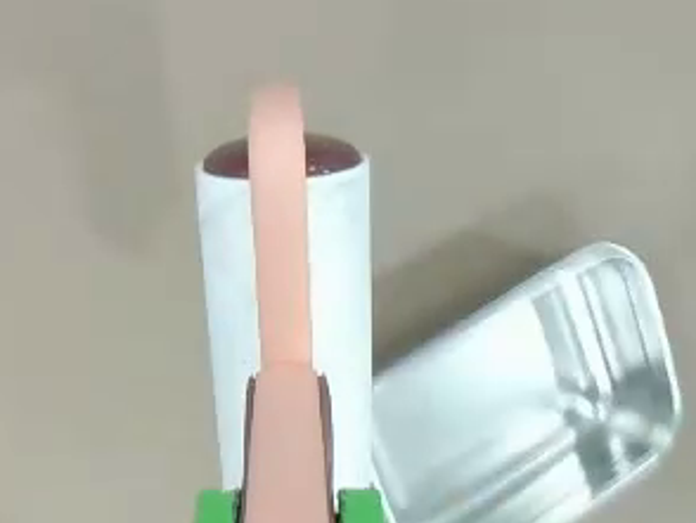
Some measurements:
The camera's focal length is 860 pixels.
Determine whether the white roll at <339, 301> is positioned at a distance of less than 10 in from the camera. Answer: Yes.
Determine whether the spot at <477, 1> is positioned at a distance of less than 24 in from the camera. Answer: Yes.
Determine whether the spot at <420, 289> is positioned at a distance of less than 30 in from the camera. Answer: Yes.
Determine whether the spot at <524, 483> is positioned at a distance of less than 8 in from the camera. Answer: No.
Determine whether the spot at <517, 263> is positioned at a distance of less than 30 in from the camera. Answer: Yes.
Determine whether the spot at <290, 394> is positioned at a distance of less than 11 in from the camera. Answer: Yes.
